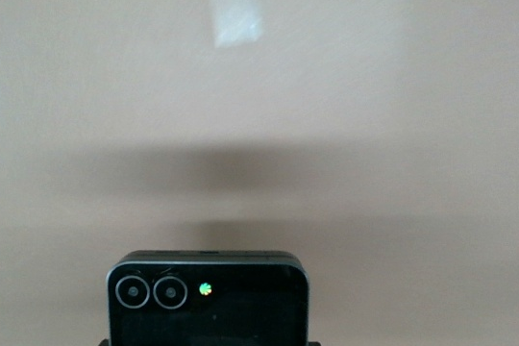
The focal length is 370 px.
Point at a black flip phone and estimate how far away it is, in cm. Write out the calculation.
Position in the image: (209, 324)
Opposite edges: (111, 345), (307, 345)
Apparent span = 307 - 111 = 196 px
True span ~ 6.9 cm
Depth = focal length * true span / apparent span = 370 * 6.9 / 196 = 13.0 cm
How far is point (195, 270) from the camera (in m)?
0.128
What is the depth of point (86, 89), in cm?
21.5
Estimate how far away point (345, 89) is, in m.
0.213
